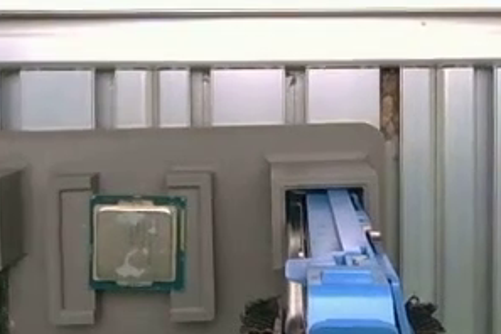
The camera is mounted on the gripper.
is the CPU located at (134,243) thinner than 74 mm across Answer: yes
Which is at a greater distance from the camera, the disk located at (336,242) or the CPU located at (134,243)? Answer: The CPU, by depth.
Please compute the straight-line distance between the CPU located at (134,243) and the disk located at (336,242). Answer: Straight line: 11.1 cm.
